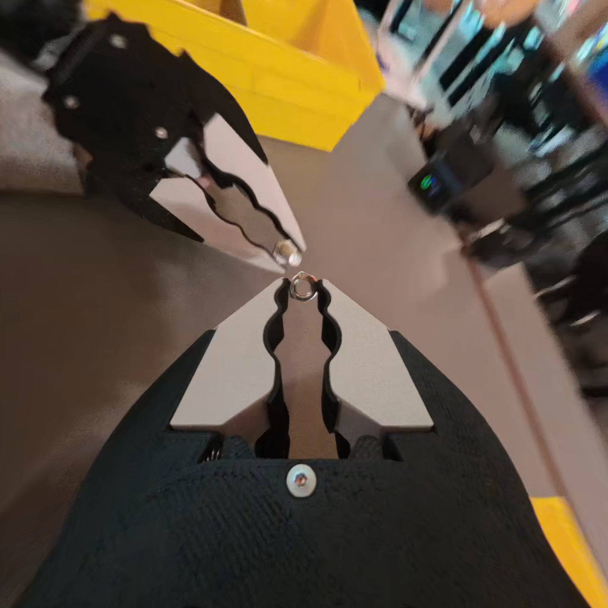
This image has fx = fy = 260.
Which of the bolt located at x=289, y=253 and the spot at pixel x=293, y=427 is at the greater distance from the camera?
The spot at pixel x=293, y=427.
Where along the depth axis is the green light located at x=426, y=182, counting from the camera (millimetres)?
Approx. 407 millimetres.
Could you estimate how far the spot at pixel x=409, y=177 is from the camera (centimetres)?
Approx. 44.5 centimetres.
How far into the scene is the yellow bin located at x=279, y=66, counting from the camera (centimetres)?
Approx. 24.4 centimetres.
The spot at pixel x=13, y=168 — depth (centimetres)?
Approx. 18.0 centimetres.
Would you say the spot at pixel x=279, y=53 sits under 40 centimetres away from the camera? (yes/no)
Yes.
